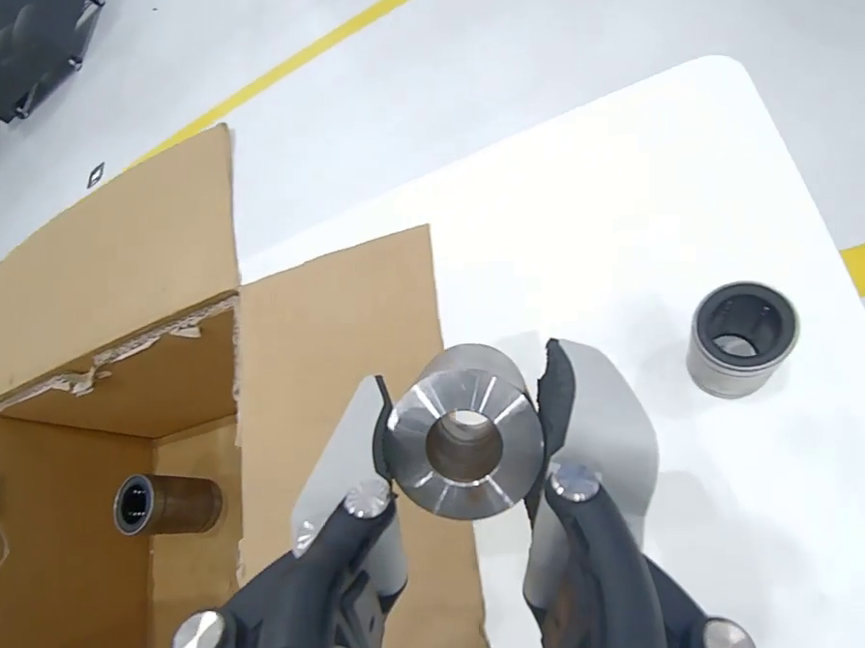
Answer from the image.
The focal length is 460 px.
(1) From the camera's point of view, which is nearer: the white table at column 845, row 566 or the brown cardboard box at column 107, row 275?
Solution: The closer one is the white table.
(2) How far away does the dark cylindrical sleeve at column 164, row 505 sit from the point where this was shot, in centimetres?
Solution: Around 37.6 centimetres.
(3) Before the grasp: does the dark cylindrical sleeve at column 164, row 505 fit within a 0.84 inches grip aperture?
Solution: no
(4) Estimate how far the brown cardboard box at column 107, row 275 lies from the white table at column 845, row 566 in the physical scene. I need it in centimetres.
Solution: Roughly 50.2 centimetres.
